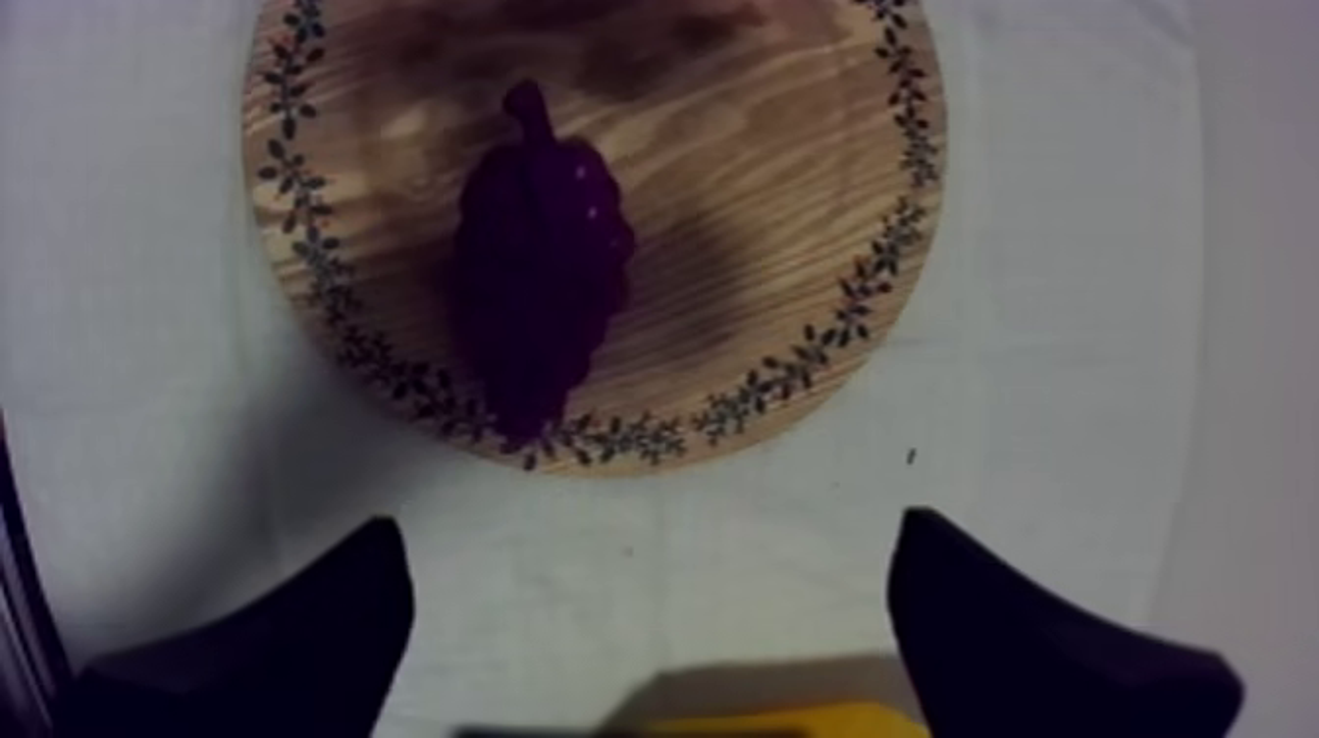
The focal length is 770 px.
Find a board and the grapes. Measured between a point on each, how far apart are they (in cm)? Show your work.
Board: pixel (766, 175), depth ≈ 31.4 cm
Grapes: pixel (542, 256), depth ≈ 25.3 cm
Difference in the image plane ≈ 9.4 cm
Depth difference = 31.4 - 25.3 = 6.1 cm
Straight-line distance = √(difference in the image plane² + depth difference²) = √(9.4² + 6.1²) = 11.2 cm
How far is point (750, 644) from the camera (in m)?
0.359
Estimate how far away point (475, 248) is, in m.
0.258
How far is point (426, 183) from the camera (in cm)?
27.6
